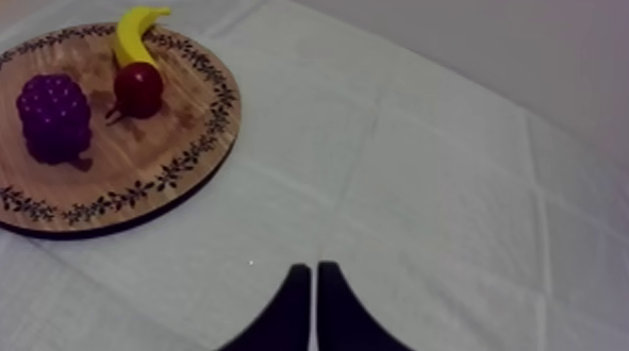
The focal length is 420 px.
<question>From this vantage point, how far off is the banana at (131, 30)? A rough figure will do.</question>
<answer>404 mm</answer>
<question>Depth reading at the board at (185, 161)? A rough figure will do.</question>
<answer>330 mm</answer>
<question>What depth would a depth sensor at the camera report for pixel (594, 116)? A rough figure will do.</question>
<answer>553 mm</answer>
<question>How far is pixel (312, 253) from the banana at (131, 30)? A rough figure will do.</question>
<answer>312 mm</answer>
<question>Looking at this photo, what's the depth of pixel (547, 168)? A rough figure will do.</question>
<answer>488 mm</answer>
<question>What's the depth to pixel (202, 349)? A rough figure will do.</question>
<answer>236 mm</answer>
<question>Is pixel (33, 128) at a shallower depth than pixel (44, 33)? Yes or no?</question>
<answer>yes</answer>
